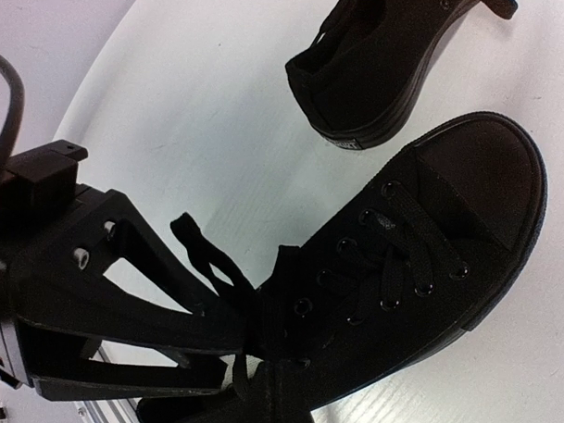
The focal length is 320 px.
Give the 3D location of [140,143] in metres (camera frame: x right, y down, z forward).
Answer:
(-0.151, -0.072, 0.313)

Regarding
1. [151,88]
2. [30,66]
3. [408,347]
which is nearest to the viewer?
[408,347]

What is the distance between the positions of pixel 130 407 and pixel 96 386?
7.95 inches

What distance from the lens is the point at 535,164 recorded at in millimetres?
106

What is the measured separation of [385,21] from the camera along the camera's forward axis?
141mm

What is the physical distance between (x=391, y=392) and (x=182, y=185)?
0.222 metres

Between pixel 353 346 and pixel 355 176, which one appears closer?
pixel 353 346

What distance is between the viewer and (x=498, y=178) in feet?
0.367

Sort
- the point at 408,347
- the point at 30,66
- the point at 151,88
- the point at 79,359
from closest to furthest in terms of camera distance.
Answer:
1. the point at 79,359
2. the point at 408,347
3. the point at 151,88
4. the point at 30,66

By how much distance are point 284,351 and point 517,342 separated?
12.2 centimetres

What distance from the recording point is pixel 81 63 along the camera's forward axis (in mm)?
460

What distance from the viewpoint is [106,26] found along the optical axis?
452 millimetres

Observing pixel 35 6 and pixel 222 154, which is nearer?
pixel 222 154

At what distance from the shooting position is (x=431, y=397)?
141 mm

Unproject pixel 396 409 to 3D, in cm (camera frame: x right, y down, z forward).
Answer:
(6.5, 11.1, 14.8)

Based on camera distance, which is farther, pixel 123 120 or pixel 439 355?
pixel 123 120

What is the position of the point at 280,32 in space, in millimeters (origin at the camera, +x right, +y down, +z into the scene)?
(-1, -157, 251)

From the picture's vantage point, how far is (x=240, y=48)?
0.888 feet

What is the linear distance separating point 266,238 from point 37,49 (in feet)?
1.754

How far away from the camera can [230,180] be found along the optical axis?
0.239 meters

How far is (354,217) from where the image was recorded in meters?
0.142

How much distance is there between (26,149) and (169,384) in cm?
59.9

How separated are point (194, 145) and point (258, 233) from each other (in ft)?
0.353
